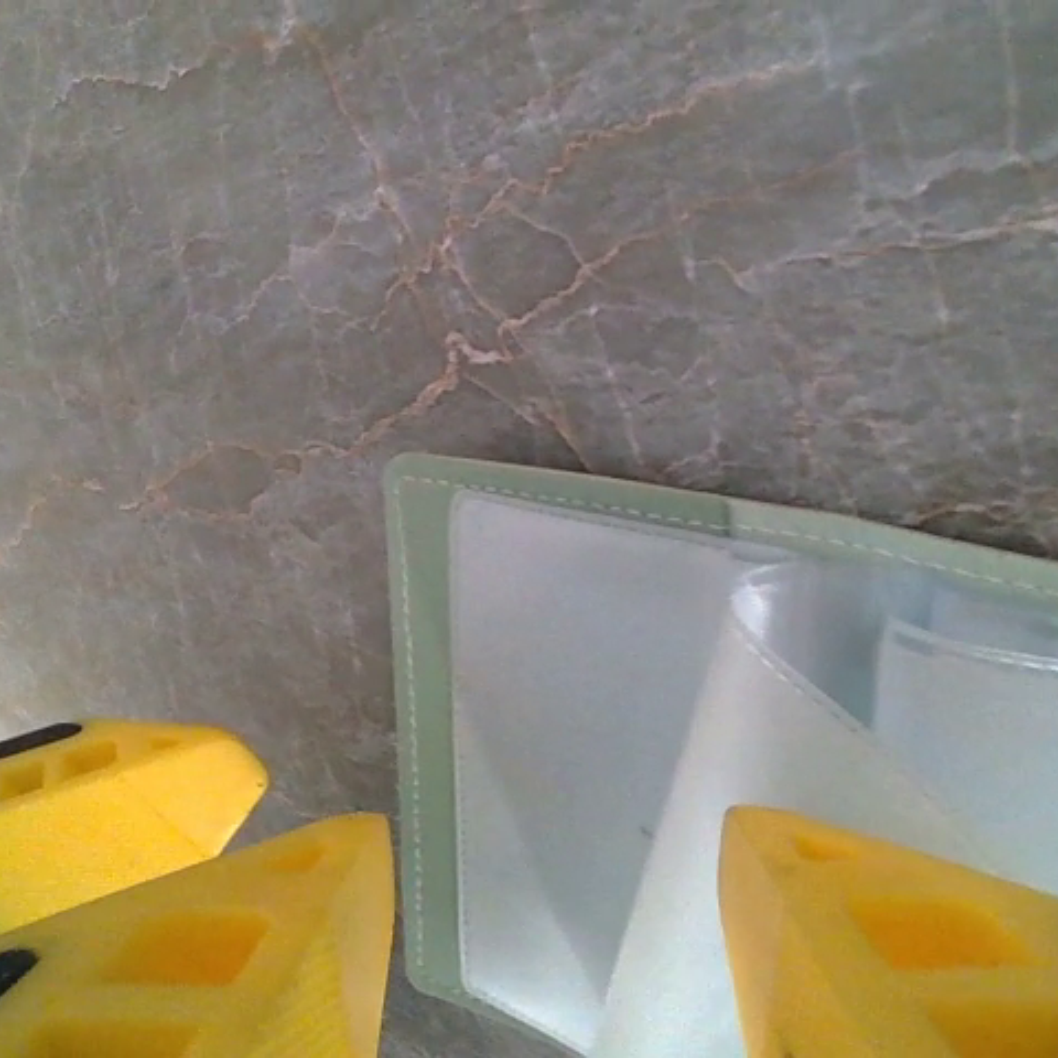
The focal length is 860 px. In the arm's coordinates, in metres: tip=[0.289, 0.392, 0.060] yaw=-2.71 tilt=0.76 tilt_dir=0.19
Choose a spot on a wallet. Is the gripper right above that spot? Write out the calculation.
Wallet: pixel (631, 660)
Going straight down, the gripper lands at: (701, 743)
Gap right in the picture ≈ -0.012 m
Gap up in the picture ≈ 0.008 m
Picture right, in the arm's axes = (cos(yaw), sin(yaw)) = (cos(-2.71), sin(-2.71)) = (-0.908, -0.418)
Picture up, in the arm's axes = (-sin(yaw), cos(yaw)) = (0.418, -0.908)
Move = gap right · picture right + gap up · picture up = -0.012 · (-0.908, -0.418) + 0.008 · (0.418, -0.908) = (0.014, -0.002) m
Target = tip + move = (0.289, 0.392) + (0.014, -0.002) = (0.303, 0.390) m
Distance to move = √(0.014² + (-0.002)²) = 0.014 m
Lined up (within 0.02 m)? 0.014 < 0.02, so yes
